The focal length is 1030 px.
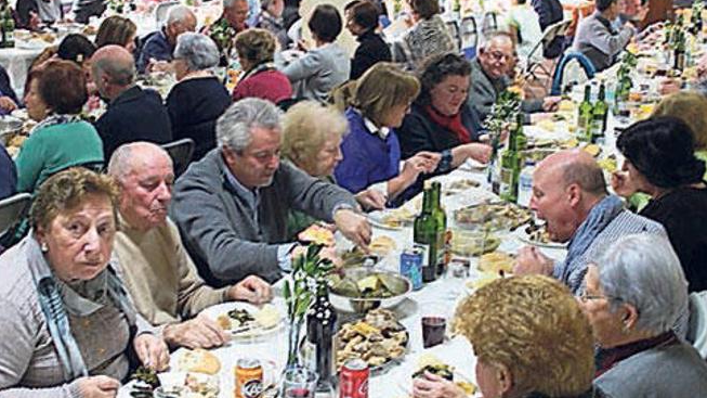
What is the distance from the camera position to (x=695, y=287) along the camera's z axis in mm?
3256

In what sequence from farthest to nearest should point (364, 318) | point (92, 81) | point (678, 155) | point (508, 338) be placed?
point (92, 81), point (678, 155), point (364, 318), point (508, 338)

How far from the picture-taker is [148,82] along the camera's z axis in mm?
6556

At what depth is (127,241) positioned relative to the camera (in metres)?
2.95

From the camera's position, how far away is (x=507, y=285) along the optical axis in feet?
6.11

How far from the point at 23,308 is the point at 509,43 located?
13.4 ft

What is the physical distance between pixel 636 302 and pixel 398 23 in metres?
7.53

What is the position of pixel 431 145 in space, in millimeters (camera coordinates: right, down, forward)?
(370, -252, 4939)

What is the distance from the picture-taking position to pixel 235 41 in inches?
222

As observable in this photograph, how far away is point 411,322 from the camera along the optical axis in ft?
9.41

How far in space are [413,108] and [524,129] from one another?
87 cm

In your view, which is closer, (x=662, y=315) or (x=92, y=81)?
(x=662, y=315)

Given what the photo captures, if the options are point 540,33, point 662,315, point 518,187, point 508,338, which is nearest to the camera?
point 508,338

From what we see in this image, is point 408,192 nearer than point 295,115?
No

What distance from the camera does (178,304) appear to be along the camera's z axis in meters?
3.10

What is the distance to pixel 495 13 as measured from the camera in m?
9.84

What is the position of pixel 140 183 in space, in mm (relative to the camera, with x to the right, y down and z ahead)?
(-604, -43, 2912)

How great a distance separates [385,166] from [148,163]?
165cm

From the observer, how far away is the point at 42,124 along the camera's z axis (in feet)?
13.8

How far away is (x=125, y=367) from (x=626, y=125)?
153 inches

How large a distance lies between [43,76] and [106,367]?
2032mm

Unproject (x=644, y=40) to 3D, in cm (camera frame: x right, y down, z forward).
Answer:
(268, -146, 966)

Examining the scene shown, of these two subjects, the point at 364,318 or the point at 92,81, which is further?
the point at 92,81
